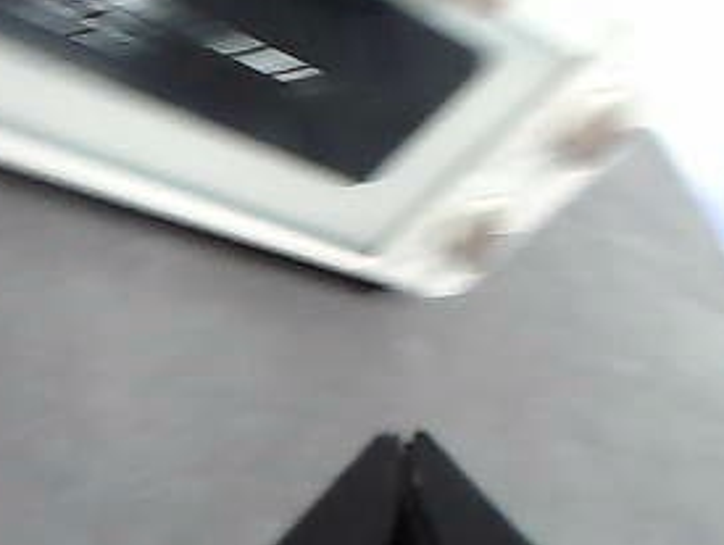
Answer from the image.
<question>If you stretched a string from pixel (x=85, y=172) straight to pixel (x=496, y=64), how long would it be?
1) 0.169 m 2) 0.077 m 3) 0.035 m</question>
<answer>1) 0.169 m</answer>
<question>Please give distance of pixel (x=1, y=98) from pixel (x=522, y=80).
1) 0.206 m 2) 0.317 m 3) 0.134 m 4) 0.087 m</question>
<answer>1) 0.206 m</answer>
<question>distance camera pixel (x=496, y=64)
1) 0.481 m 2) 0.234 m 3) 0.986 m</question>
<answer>1) 0.481 m</answer>
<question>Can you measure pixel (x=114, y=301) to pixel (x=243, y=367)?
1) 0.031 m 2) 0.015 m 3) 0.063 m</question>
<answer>3) 0.063 m</answer>
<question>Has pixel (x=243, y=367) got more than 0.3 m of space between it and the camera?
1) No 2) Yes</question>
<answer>2) Yes</answer>
